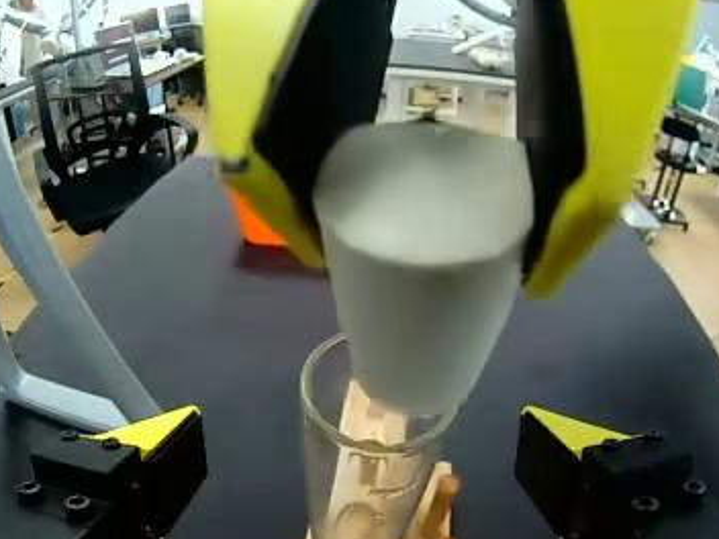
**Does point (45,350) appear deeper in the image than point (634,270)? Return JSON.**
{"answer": false}

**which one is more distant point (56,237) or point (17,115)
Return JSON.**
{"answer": "point (17,115)"}

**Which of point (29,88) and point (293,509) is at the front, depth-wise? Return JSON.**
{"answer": "point (293,509)"}

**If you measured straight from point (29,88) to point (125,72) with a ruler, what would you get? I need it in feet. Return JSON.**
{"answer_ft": 4}

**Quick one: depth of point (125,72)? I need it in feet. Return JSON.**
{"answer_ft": 5}

